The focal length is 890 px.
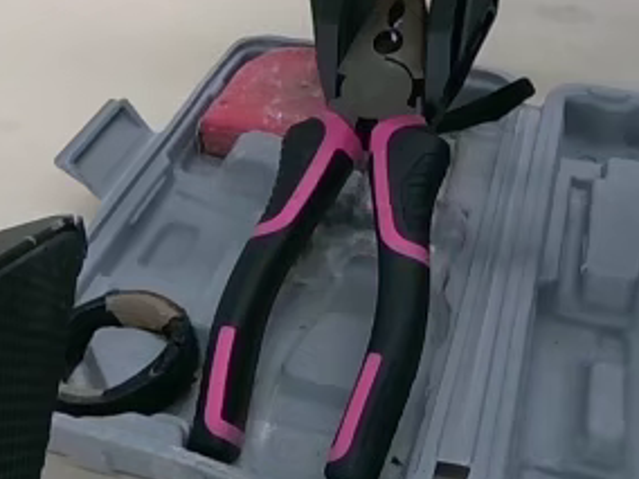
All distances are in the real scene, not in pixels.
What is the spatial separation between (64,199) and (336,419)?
0.474 ft

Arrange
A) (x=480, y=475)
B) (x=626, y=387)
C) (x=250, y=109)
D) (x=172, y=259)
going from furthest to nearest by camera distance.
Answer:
(x=250, y=109) → (x=172, y=259) → (x=626, y=387) → (x=480, y=475)

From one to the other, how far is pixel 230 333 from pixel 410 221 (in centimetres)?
5.6

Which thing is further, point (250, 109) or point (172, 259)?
point (250, 109)

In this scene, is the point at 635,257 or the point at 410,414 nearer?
the point at 410,414

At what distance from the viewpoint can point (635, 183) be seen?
295mm

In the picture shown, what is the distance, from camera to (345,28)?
0.269m

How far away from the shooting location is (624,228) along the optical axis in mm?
279

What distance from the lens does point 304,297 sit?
27.1 cm

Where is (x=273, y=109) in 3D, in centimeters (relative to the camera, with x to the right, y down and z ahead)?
(-1.7, -4.9, 32.6)

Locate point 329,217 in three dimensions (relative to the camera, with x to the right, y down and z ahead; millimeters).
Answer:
(3, -8, 293)

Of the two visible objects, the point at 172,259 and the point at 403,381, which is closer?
the point at 403,381

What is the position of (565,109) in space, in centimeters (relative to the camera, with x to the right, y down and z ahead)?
(9.2, -4.9, 32.9)

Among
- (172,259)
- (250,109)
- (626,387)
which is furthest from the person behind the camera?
(250,109)

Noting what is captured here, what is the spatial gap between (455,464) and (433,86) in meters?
0.106

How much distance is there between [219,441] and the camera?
0.734ft

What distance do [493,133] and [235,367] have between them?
14.9 centimetres

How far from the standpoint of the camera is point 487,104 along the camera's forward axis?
313mm

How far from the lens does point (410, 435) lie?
0.761ft

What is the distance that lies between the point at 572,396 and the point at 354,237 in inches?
3.44

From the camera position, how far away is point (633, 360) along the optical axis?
24.8 centimetres

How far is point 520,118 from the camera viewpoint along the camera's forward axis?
1.089ft
